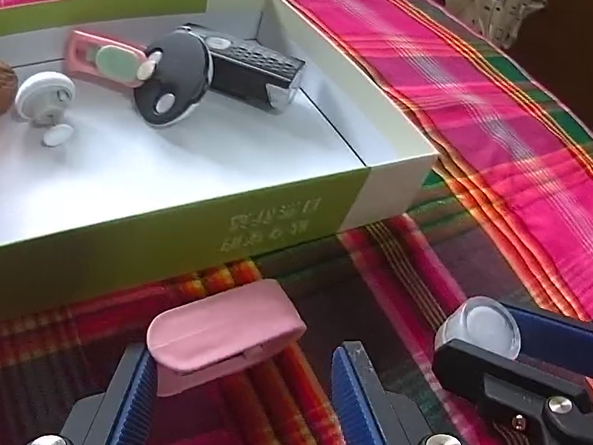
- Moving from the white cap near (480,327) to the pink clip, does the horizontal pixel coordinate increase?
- no
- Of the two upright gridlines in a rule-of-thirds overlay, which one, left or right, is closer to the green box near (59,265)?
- left
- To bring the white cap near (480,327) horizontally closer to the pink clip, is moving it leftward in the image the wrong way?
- no
